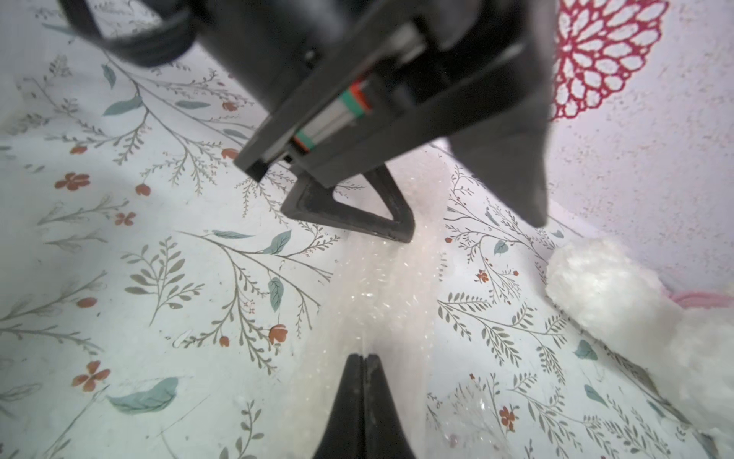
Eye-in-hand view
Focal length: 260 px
Q: Give the depth of the white plush toy at column 619, row 293 relative to the camera. (Unit: cm) A rough figure will do. Return JSON.
A: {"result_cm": 21}
Q: Give the depth of point column 661, row 416 relative to the camera. (Unit: cm) A rough figure will do. Return JSON.
A: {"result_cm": 24}
Q: Give the depth of point column 94, row 149 relative to the camera. (Unit: cm) A rough figure will do. Return JSON.
A: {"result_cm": 20}
Q: Give the depth of point column 183, row 300 relative to the camera. (Unit: cm) A rough figure will do. Return JSON.
A: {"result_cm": 16}
Q: Give the depth of point column 455, row 406 relative to the camera. (Unit: cm) A rough figure will do. Return JSON.
A: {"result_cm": 18}
Q: Give the depth of point column 480, row 269 relative to the camera. (Unit: cm) A rough figure will do. Return JSON.
A: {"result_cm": 27}
